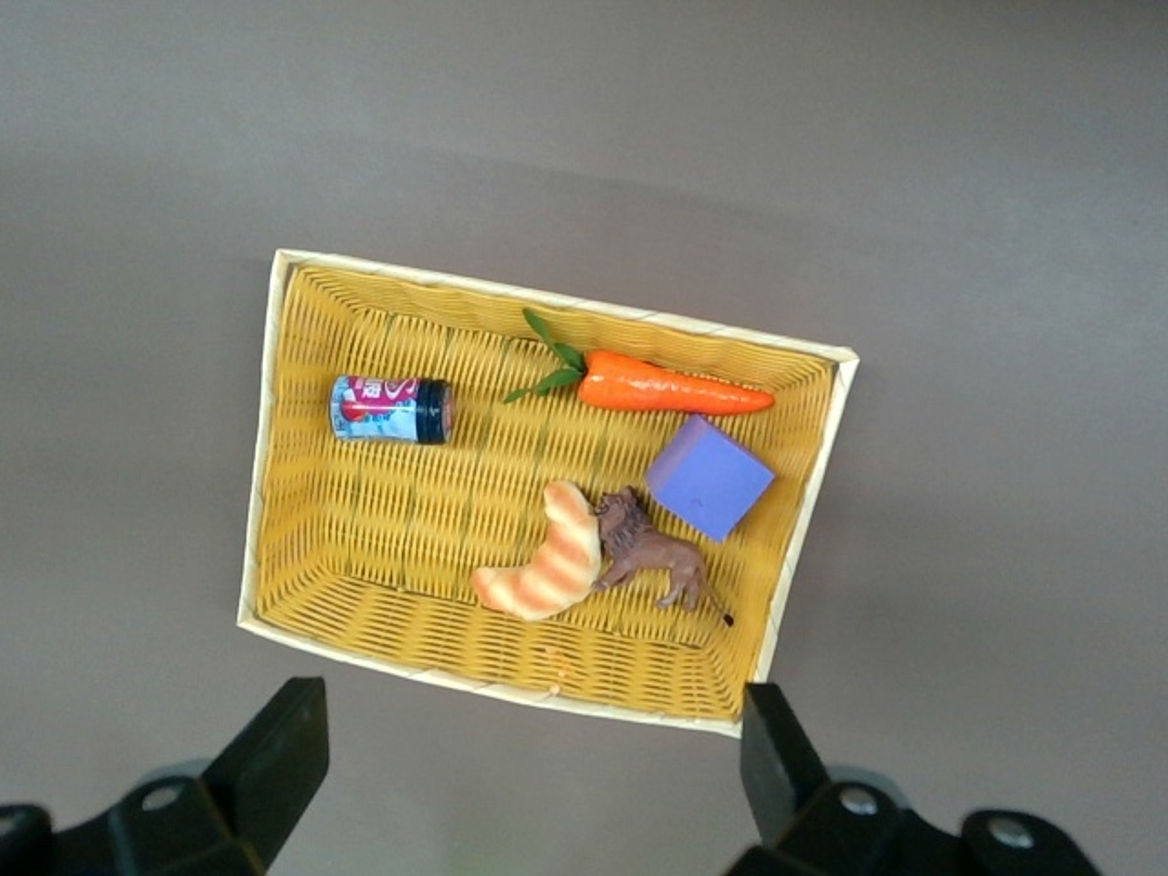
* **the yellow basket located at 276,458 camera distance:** 50 cm
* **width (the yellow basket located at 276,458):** 38 cm
